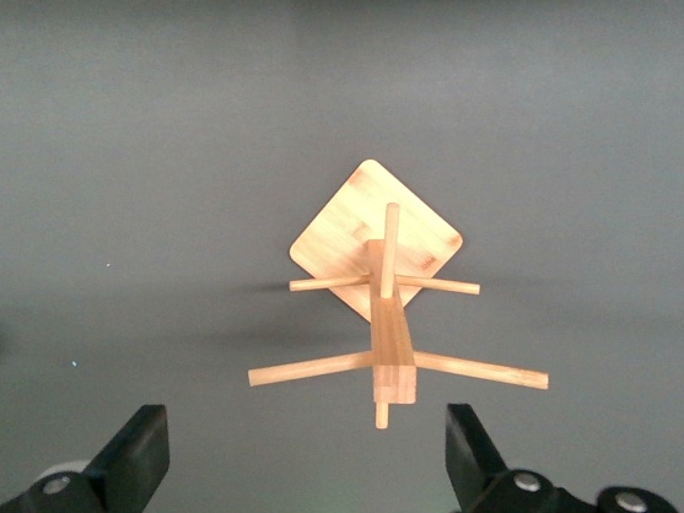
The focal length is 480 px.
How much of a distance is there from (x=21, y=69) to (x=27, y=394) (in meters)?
0.45

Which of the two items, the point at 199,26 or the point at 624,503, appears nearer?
the point at 624,503

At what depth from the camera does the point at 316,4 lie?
21.42 inches

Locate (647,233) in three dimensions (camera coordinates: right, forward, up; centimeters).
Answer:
(38.0, 59.6, 2.8)

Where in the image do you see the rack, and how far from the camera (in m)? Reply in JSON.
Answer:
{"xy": [389, 312], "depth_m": 0.359}

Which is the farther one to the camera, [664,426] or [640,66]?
[664,426]

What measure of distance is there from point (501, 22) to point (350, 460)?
60.6cm

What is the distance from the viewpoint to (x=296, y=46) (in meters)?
0.56

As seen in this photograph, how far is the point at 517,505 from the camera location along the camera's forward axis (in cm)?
9.9

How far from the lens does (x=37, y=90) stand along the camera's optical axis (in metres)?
0.57

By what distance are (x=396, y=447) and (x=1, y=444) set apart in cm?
59.2

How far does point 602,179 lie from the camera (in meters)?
0.58

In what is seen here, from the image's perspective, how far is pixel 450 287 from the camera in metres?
0.44

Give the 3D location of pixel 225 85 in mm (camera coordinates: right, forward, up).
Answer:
(-141, 568, 207)

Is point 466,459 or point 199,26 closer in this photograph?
point 466,459

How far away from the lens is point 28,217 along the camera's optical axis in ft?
2.02

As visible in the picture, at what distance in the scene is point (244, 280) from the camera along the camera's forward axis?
0.63 m

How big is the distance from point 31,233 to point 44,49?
0.773ft
